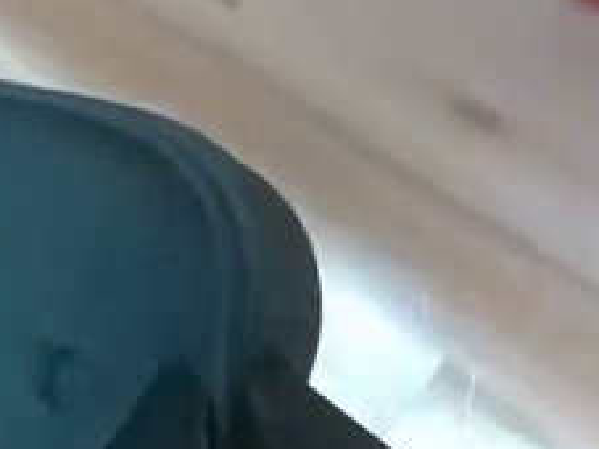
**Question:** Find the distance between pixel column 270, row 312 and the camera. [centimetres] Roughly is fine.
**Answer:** Somewhere near 11 centimeters.

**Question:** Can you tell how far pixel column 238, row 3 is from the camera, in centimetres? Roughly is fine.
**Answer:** About 24 centimeters from the camera.

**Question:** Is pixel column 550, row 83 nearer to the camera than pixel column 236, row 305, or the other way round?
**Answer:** It looks like pixel column 236, row 305 is nearer.

